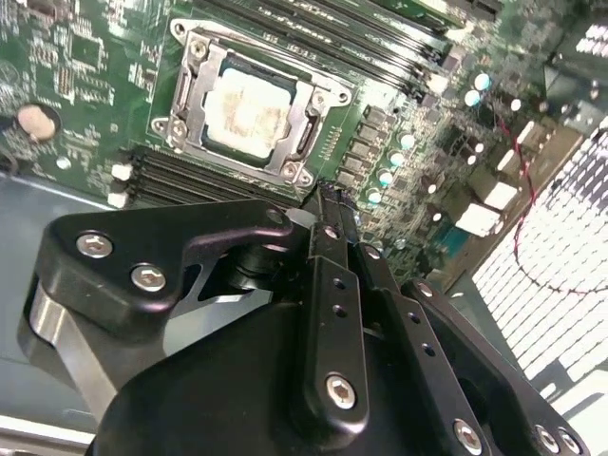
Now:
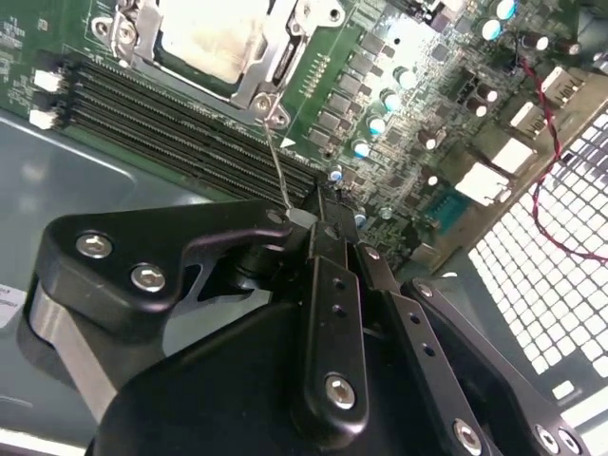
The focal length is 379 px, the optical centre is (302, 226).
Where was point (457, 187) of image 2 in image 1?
[457, 224]
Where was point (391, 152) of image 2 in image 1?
[400, 195]
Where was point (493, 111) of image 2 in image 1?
[483, 156]
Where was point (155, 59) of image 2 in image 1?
[202, 145]
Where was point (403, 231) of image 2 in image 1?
[416, 257]
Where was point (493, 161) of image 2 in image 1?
[485, 200]
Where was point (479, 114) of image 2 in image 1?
[470, 162]
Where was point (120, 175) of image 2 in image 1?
hidden
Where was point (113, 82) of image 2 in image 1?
[169, 164]
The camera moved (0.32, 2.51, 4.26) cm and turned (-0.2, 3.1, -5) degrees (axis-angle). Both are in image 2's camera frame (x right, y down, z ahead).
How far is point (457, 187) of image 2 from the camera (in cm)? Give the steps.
Match in image 1: (457, 224)
Lens distortion: small
With the camera's turn undone = (457, 224) rotated by (0.2, -3.1, 5) degrees = (433, 235)
Shift in y = 235 − 187 = 48 px
Pixels from centre = 235 − 226 = 9 px
Depth = (focal length × move down − pixels from centre × move ahead) / shift = (379 × 2.51 − 9 × 4.26) / 48 = (951.29 − 38.34) / 48 = 912.95 / 48 = 19.0 cm
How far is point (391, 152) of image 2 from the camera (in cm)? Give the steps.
Match in image 1: (400, 195)
Lens distortion: small
With the camera's turn undone = (400, 195) rotated by (0.2, -3.1, 5) degrees = (381, 202)
Shift in y = 202 − 152 = 50 px
Pixels from centre = 202 − 226 = -24 px
Depth = (focal length × move down − pixels from centre × move ahead) / shift = (379 × 2.51 − (-24) × 4.26) / 50 = (951.29 − (-102.24)) / 50 = 1053.53 / 50 = 21.1 cm
